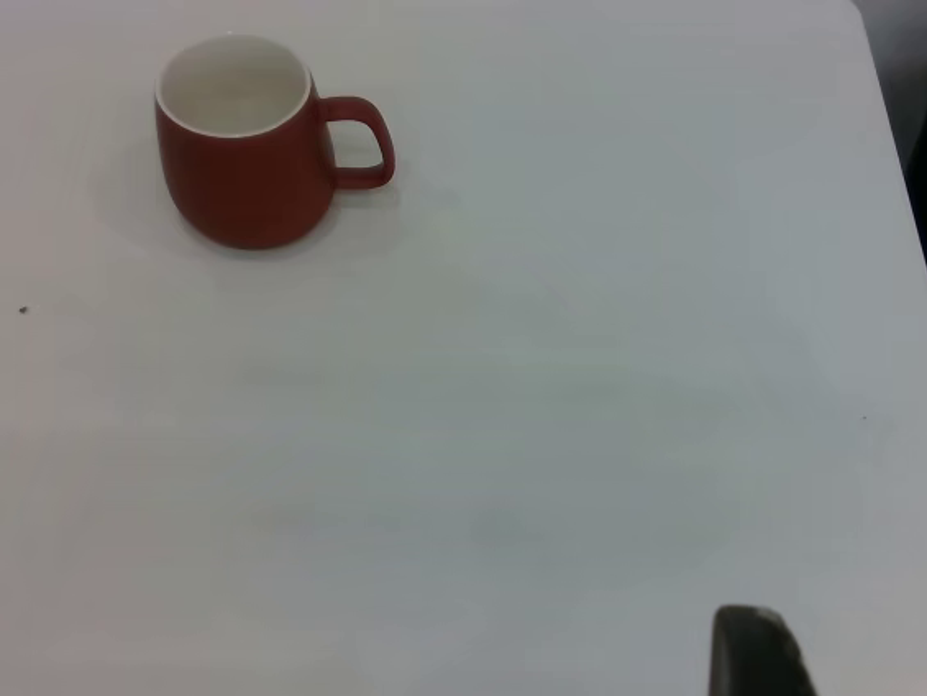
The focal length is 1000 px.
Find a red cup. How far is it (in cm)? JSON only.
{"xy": [246, 146], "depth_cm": 48.5}
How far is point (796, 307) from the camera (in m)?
0.557
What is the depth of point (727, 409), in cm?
51.9
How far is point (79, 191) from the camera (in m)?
0.562
